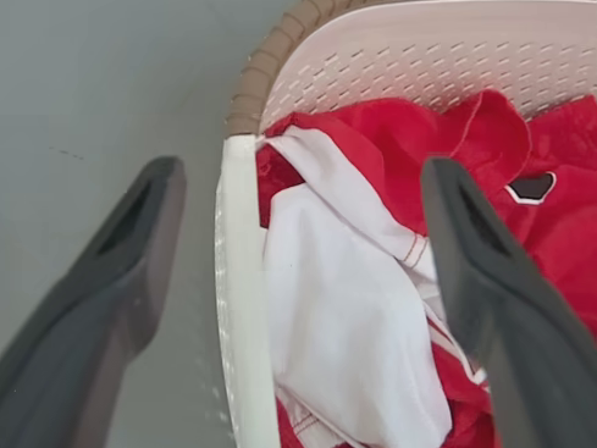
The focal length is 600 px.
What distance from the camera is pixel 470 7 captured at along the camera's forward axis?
21.4cm

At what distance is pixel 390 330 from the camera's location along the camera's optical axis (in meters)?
0.26

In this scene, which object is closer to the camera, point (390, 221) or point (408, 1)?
point (408, 1)

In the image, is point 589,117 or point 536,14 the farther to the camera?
point 589,117

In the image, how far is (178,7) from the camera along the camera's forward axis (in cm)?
30.0

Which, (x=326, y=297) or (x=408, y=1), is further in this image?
(x=326, y=297)

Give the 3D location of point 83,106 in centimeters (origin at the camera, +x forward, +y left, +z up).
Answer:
(28.1, 10.4, 5.6)

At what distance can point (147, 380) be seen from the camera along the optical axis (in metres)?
0.28

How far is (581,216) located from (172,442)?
0.759 feet

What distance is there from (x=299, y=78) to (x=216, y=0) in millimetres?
108

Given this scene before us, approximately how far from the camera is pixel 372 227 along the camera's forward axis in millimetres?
269

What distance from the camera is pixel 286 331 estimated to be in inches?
10.06

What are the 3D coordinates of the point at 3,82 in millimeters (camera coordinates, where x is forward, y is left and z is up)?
(269, 138, 66)

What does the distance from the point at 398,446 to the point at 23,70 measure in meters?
0.23

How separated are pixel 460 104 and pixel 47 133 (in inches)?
7.86

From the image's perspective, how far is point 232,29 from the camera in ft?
1.01

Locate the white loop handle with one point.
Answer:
[243, 335]

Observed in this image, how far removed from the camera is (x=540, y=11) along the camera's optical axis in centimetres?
22.9
